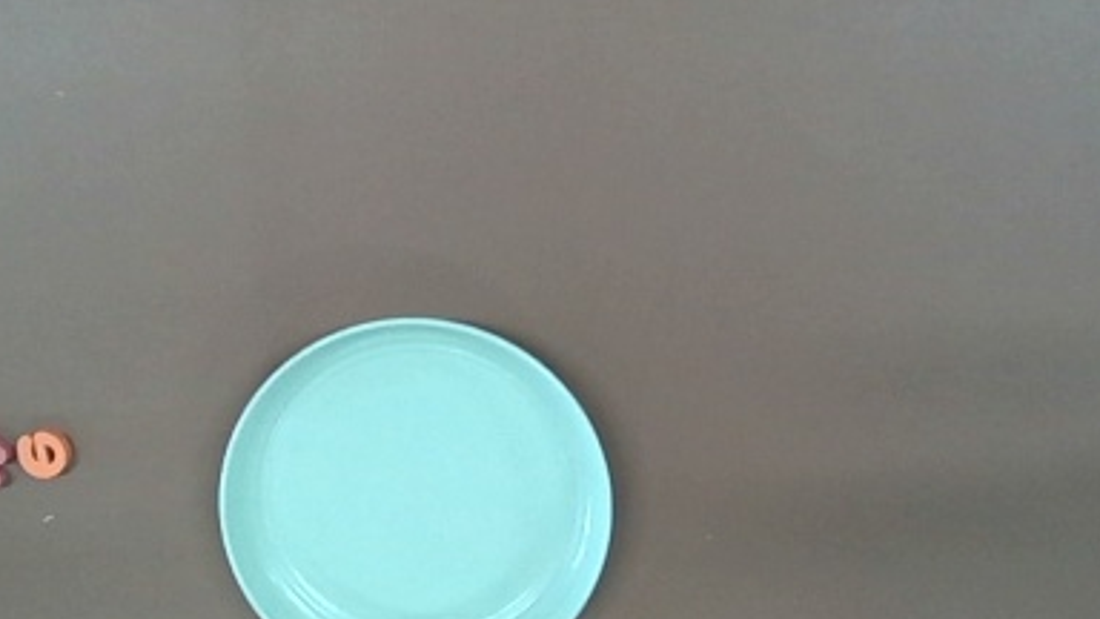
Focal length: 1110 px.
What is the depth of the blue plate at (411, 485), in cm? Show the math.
Physical size ≈ 19.8 cm
Opposite edges: (230, 443), (599, 566)
Size in pixels = √((599 - 230)² + (566 - 443)²) = 389 px
Distance from the camera = focal length · physical size / size in pixels = 1110 · 19.8 / 389 = 56.5 cm
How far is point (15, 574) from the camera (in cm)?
60.0
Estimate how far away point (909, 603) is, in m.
0.582
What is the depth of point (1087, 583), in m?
0.576
